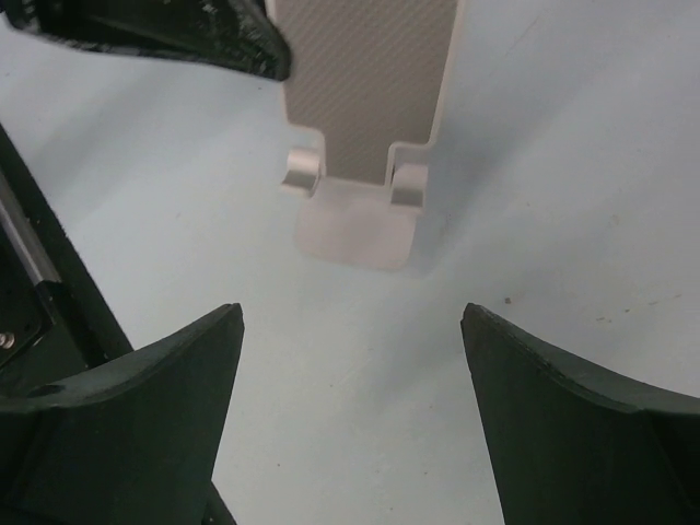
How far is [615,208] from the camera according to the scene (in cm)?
27.3

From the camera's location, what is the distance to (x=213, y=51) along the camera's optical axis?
15.4cm

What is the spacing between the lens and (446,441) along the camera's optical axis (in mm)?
277

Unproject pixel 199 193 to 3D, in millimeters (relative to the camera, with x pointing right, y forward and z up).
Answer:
(-128, 351, 60)

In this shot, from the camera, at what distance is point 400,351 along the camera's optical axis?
0.960 ft

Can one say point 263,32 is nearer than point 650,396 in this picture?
No

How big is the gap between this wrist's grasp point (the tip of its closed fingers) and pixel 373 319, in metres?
0.153

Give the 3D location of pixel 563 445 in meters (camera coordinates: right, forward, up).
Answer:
(0.039, 0.079, -0.034)

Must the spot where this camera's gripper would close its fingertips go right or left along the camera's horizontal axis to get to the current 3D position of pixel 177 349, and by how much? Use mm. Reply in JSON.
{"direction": "left", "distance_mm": 41}

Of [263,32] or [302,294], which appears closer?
[263,32]

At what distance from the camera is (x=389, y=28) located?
149mm

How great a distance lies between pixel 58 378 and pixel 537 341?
1.265 ft

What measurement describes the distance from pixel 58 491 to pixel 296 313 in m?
0.252

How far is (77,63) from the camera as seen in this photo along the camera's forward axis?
16.03 inches

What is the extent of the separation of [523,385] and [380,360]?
20.2cm

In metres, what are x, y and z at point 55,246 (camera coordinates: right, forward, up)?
(-0.271, 0.383, 0.017)

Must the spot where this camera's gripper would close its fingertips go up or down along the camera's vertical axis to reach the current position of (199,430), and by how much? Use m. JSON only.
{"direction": "down", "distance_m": 0.026}

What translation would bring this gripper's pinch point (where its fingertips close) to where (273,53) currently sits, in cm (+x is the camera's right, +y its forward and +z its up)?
(-2.8, 0.6, 9.5)

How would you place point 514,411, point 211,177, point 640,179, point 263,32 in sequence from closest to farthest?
point 514,411, point 263,32, point 640,179, point 211,177

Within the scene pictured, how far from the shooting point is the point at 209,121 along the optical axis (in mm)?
360

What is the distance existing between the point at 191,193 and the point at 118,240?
79mm

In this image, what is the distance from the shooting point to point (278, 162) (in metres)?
0.338

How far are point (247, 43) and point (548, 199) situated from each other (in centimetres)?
21.6

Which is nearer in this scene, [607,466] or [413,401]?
[607,466]

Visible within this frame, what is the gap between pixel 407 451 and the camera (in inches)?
11.09

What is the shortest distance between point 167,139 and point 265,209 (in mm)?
117

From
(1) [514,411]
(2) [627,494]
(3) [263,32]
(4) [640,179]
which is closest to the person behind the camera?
(2) [627,494]
